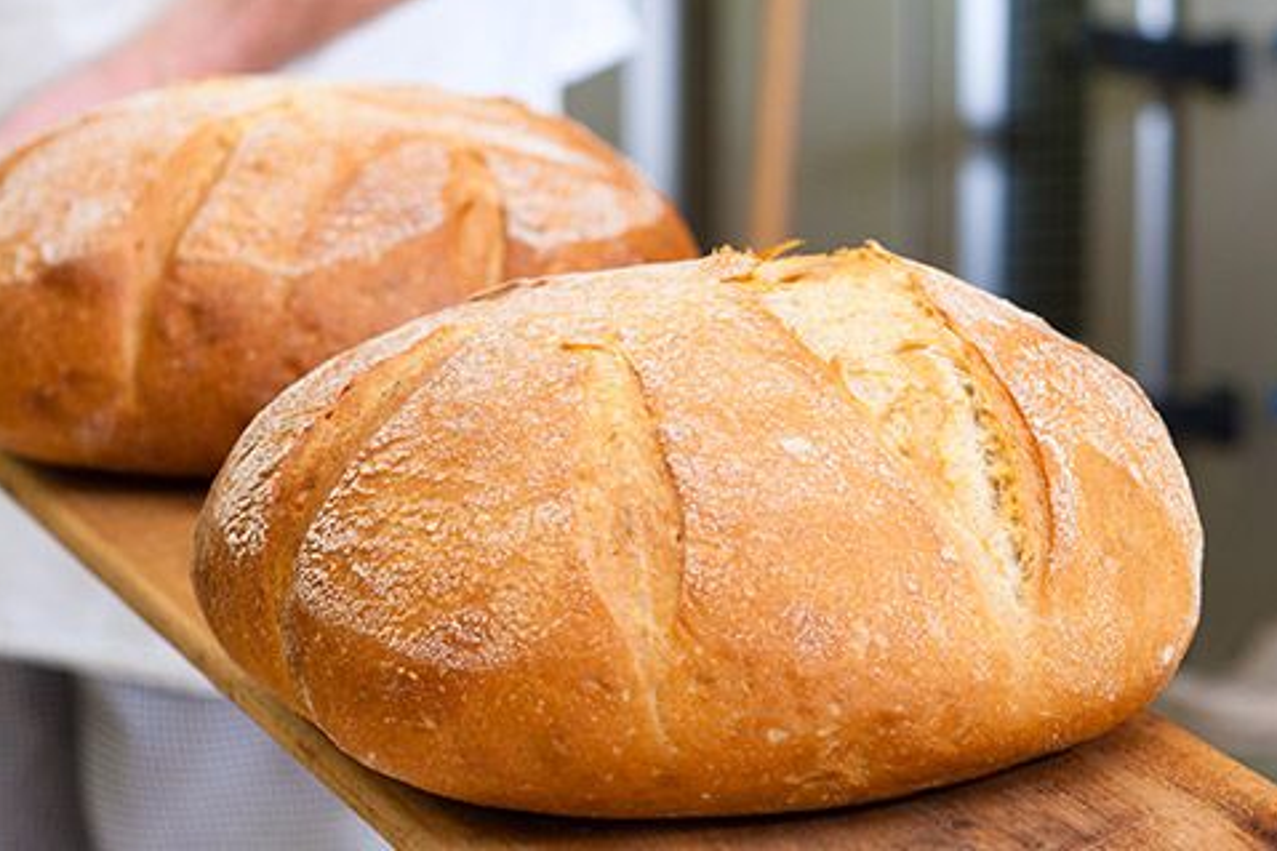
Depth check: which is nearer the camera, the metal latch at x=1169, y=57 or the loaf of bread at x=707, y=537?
the loaf of bread
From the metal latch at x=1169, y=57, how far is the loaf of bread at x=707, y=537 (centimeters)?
118.5 centimeters
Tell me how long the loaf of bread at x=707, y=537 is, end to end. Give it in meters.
0.293 meters
